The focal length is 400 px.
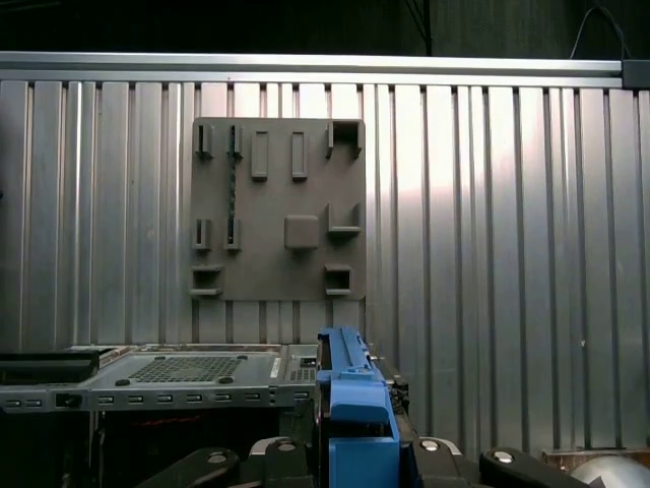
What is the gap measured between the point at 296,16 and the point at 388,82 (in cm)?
102.7

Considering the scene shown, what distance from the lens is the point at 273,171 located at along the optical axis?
0.47 m

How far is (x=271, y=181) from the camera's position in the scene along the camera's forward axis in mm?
475

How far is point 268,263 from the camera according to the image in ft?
1.55

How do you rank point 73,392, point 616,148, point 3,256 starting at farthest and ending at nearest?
point 616,148 → point 3,256 → point 73,392

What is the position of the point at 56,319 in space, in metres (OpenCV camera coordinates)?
(-0.316, 0.083, 0.466)

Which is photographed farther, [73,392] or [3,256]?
[3,256]

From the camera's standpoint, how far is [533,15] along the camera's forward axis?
1376mm

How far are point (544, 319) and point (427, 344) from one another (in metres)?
0.15

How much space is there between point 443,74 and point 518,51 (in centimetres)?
110.4

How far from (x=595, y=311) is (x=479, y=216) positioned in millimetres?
189

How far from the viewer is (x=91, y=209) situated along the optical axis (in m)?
0.47

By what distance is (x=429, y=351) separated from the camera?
48.5cm

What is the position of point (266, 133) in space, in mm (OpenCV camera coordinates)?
(-69, -135, 471)

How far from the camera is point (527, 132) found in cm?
50.3

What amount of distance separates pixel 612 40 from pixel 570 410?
1.46m

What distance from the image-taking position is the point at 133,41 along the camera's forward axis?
1.31m

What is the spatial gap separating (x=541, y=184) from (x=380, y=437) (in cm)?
47.7

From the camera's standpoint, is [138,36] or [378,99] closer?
[378,99]

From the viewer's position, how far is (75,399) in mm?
299

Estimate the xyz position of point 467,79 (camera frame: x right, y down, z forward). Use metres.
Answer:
(0.179, -0.212, 0.503)

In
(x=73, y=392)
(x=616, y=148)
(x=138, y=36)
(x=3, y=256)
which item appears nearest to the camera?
(x=73, y=392)

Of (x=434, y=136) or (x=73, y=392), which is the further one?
(x=434, y=136)
